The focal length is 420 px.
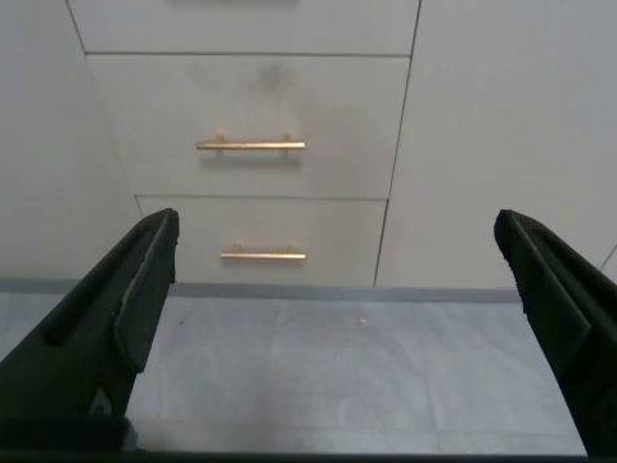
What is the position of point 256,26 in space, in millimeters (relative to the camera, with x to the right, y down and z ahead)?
(-61, -242, 494)

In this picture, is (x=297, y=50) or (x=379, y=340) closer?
(x=297, y=50)

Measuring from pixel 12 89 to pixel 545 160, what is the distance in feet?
2.462

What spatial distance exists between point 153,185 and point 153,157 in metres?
0.053

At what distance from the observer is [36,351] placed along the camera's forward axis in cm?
7.3

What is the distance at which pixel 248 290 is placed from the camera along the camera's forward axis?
89.1 centimetres

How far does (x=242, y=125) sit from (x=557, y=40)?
411 millimetres

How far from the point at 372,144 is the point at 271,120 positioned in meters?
0.147

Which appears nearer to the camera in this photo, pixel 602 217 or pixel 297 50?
pixel 297 50

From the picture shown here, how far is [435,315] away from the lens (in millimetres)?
873

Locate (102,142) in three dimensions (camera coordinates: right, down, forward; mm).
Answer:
(-295, -128, 599)

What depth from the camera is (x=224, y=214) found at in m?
0.693

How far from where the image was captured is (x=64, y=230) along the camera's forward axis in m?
0.719

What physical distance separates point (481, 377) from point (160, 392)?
586mm

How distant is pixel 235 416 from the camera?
0.722 m

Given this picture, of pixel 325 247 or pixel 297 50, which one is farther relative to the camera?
pixel 325 247

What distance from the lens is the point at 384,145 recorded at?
0.607m

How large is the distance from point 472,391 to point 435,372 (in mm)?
70

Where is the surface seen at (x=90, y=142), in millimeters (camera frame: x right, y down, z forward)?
(-311, -128, 600)

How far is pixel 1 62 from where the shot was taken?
52.0 cm

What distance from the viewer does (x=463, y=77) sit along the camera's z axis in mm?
538
